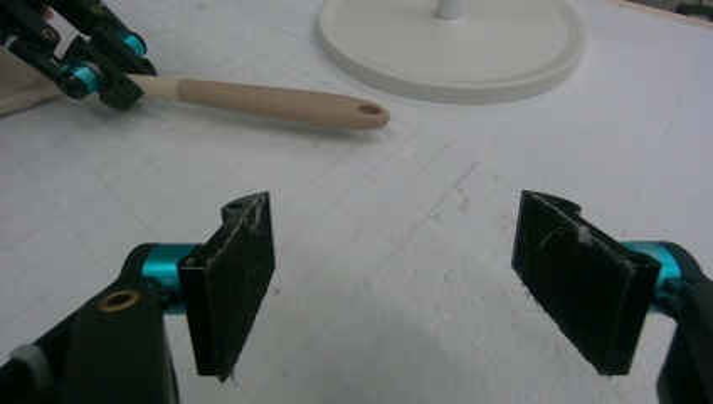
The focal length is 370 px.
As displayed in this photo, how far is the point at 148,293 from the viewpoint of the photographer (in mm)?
63

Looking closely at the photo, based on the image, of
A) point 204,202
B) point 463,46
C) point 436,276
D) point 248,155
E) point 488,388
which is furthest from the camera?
point 463,46

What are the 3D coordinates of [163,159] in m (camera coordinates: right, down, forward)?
(-0.108, -0.024, 0.205)

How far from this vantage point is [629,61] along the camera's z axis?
0.872ft

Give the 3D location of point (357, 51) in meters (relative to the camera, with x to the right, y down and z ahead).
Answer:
(0.001, -0.105, 0.256)

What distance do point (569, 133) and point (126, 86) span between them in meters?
0.258

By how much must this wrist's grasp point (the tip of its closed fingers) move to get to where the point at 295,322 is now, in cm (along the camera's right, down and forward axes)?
(-3.3, 4.1, 3.2)

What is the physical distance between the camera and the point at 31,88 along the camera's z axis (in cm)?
23.8

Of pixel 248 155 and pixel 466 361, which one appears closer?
pixel 466 361

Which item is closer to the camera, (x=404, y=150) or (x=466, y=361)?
(x=466, y=361)

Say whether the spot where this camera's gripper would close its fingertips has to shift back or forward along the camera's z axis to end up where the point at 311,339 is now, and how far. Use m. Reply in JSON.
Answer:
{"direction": "forward", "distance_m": 0.028}

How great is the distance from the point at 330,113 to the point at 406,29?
11.9cm

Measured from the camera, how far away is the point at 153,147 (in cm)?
21.1

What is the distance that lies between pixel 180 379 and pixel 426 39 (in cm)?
25.3

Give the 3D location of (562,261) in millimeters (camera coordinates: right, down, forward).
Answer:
(47, 14, 82)

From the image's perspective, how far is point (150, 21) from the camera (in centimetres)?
31.7

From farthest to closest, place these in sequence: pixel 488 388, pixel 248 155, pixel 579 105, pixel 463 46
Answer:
pixel 463 46
pixel 579 105
pixel 248 155
pixel 488 388

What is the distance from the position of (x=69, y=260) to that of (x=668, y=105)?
34.7 centimetres

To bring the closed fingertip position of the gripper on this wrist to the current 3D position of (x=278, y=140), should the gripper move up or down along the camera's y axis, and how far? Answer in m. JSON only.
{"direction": "up", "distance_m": 0.042}

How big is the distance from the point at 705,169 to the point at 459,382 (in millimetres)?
185

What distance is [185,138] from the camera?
0.709 feet

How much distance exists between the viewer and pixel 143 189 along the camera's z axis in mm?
191

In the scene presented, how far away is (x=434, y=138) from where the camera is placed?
21.3 cm

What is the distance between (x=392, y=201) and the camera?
18.4cm

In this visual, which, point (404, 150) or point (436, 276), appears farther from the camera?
point (404, 150)

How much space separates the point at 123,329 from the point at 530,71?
0.258 meters

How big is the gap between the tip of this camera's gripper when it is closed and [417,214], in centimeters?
6.9
